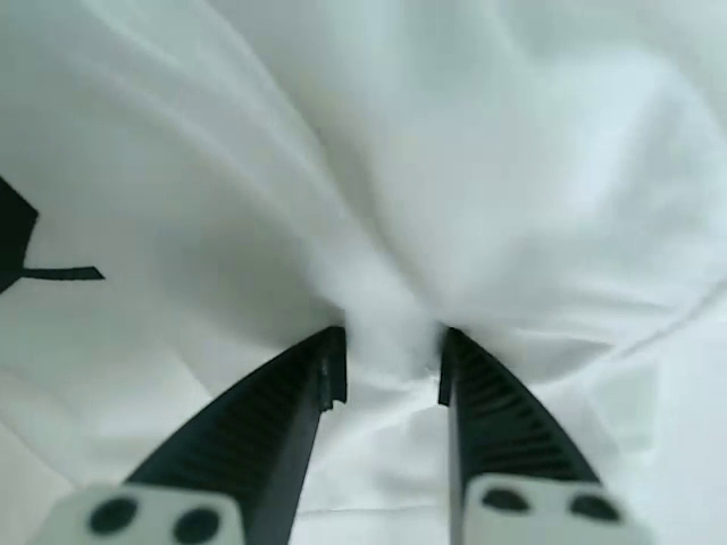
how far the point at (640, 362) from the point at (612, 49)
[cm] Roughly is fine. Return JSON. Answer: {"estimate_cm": 8}
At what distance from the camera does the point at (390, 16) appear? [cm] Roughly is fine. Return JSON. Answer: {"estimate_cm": 10}
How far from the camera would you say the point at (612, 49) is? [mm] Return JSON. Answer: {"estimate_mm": 101}
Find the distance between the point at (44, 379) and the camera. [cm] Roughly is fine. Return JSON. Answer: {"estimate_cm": 14}
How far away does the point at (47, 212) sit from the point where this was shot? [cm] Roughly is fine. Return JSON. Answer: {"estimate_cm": 12}
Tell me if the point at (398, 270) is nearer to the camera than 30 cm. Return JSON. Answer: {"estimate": true}
